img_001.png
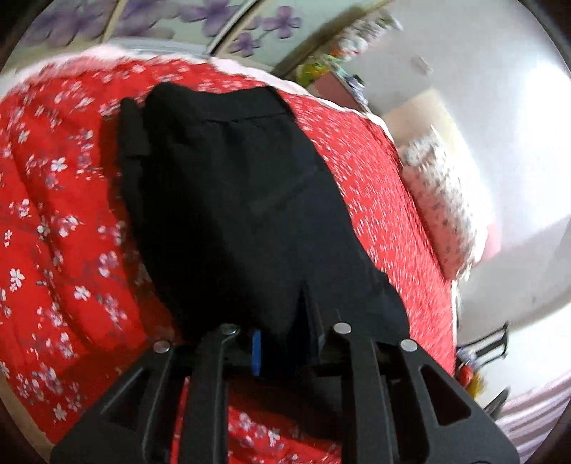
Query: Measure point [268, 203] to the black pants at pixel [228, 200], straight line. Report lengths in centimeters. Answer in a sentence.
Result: Point [268, 203] and the black pants at pixel [228, 200] are 3.4 cm apart.
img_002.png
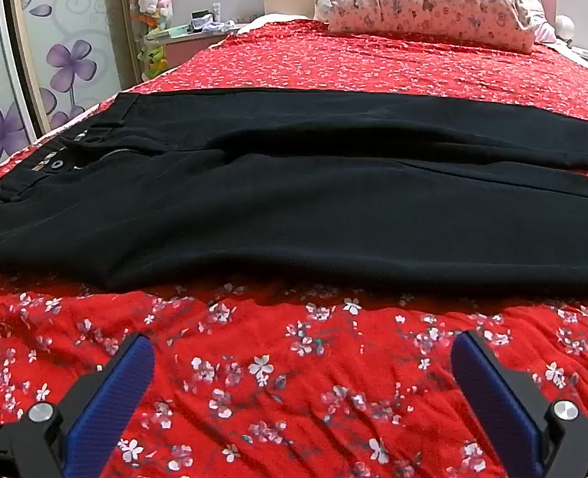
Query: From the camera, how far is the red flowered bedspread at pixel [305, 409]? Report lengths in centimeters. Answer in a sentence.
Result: In camera coordinates, the red flowered bedspread at pixel [305, 409] has a depth of 12.6 cm.
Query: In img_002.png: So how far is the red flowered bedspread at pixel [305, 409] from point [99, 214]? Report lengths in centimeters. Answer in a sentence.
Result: Measured point to point, the red flowered bedspread at pixel [305, 409] and point [99, 214] are 18.5 cm apart.
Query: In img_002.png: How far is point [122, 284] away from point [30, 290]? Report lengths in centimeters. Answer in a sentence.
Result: Point [122, 284] and point [30, 290] sit about 6.9 cm from each other.
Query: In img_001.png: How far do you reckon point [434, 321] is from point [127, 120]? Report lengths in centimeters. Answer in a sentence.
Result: As the crow flies, point [434, 321] to point [127, 120] is 78.4 cm.
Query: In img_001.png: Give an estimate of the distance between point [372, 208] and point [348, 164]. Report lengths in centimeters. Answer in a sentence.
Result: Measured point to point, point [372, 208] and point [348, 164] are 9.8 cm apart.
